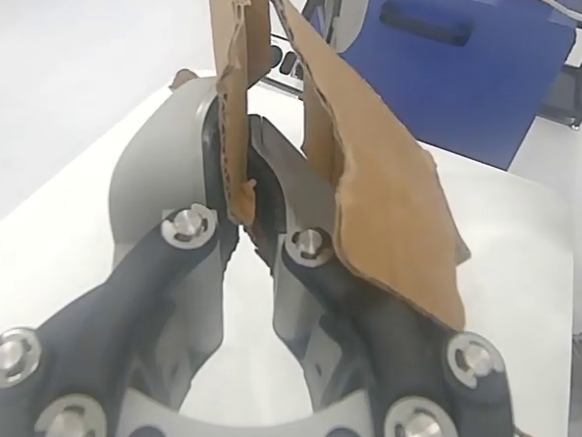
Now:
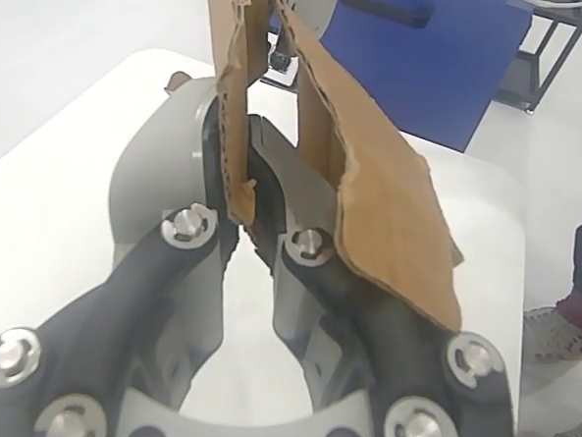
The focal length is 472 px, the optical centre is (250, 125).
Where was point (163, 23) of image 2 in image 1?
[200, 40]
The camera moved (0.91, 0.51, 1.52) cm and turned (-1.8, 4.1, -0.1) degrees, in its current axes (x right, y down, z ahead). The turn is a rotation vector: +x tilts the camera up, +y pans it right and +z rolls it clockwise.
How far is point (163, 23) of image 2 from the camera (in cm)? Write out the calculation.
Same point in image 1: (200, 40)
Lens distortion: small
Corrected for the turn = (200, 40) rotated by (1.8, -4.1, 0.1) degrees = (165, 24)
Shift in x = 165 - 163 = 2 px, too small to triangulate
Estimated depth ≈ 209.3 cm
